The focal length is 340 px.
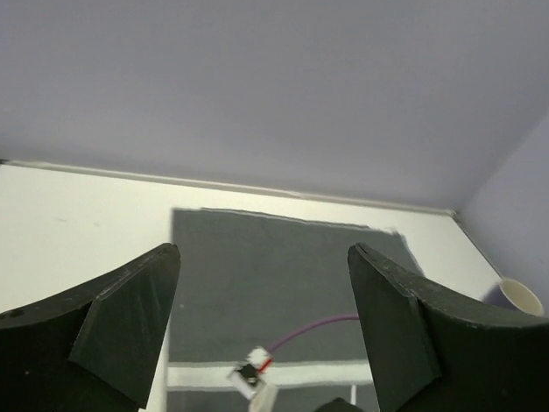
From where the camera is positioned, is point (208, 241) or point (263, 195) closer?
point (208, 241)

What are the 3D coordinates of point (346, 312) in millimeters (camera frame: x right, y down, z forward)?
(127, 188, 601)

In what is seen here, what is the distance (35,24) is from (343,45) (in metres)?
0.510

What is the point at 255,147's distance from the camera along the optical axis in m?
0.755

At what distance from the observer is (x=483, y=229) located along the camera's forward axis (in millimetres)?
964

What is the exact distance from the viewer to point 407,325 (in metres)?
0.082

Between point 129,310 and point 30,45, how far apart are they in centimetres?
63.4

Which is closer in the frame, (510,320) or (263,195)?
(510,320)

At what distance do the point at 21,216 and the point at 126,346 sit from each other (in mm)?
590

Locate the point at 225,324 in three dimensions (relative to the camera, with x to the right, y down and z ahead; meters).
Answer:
(-0.074, 0.179, 0.515)

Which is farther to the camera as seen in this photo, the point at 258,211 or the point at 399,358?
the point at 258,211

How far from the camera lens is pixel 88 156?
693mm

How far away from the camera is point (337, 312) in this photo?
0.596 metres

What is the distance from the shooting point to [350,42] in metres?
0.640

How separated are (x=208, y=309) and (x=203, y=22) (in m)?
0.467

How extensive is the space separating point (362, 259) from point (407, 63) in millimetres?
684

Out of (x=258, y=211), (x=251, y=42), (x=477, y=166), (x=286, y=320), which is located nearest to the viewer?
(x=286, y=320)

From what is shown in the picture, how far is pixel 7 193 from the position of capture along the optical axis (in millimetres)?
583

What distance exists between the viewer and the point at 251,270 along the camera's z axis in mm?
609

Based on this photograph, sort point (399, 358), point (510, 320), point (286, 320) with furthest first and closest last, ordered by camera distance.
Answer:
point (286, 320)
point (399, 358)
point (510, 320)

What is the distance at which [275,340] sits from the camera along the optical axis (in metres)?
0.519

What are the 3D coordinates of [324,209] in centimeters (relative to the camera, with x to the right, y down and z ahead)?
(12.1, 1.0, 83.0)

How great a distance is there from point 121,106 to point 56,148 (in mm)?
162
